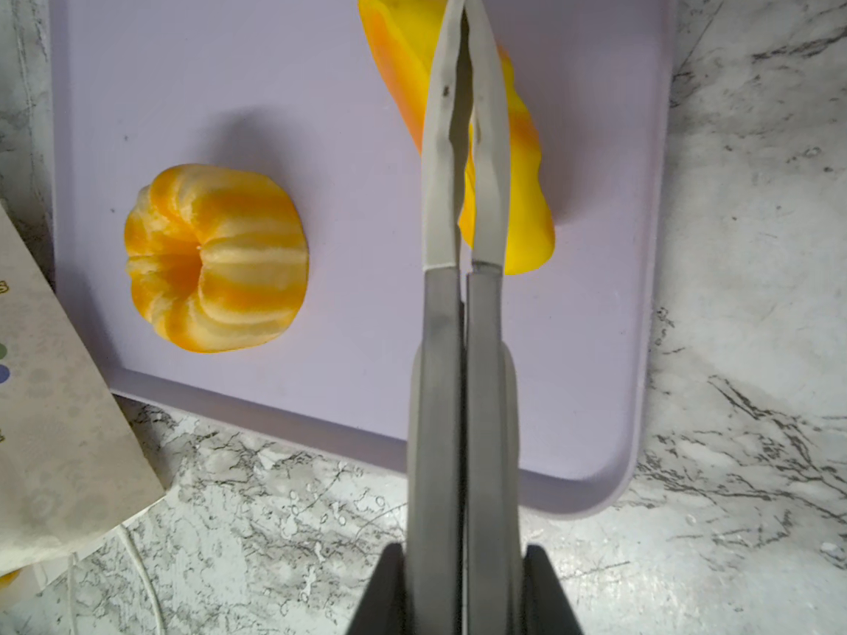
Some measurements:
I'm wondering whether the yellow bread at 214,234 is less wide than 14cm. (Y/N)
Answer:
Y.
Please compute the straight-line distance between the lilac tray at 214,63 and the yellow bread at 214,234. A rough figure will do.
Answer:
11cm.
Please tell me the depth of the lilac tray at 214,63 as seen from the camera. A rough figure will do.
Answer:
28cm.
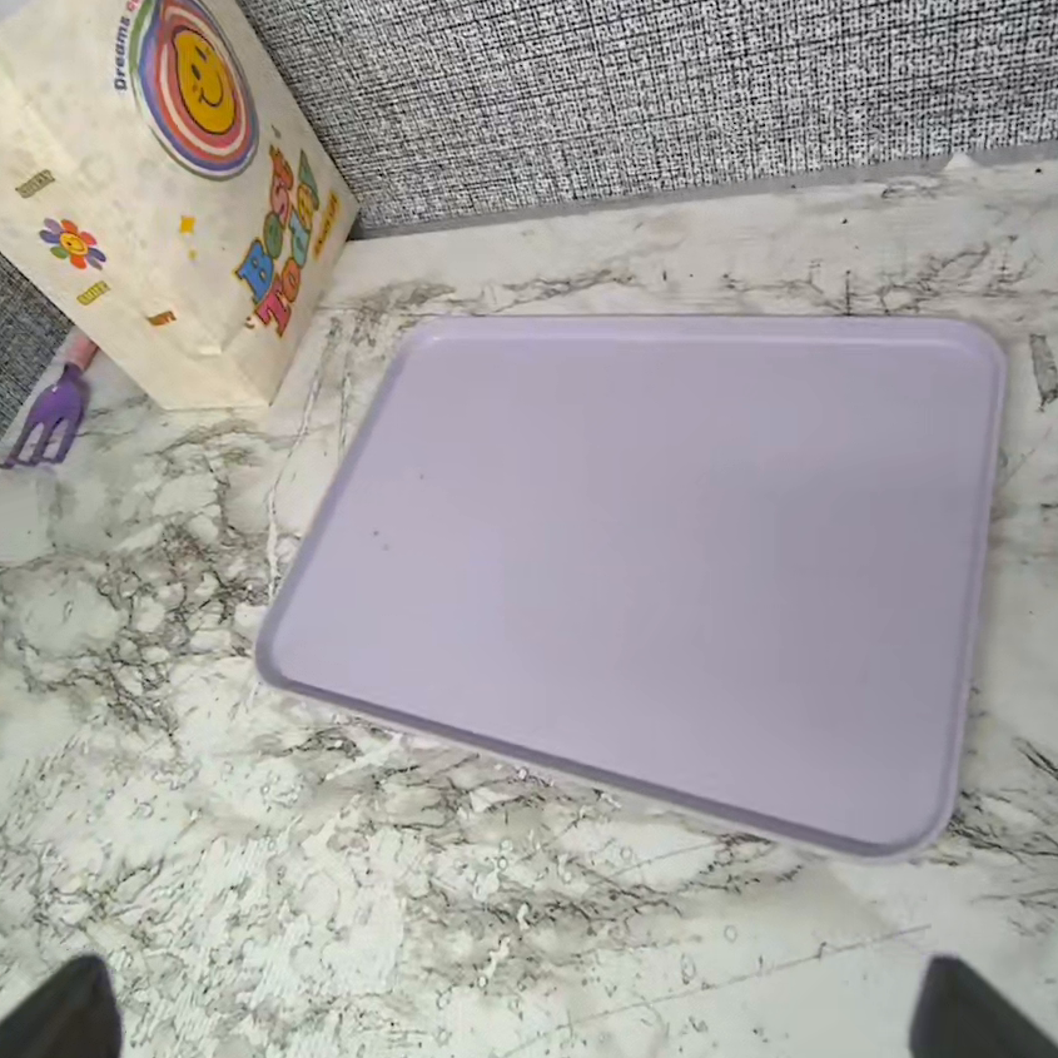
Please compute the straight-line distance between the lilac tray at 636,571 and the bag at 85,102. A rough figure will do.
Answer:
40cm.
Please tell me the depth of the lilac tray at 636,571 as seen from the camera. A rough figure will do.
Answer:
45cm.
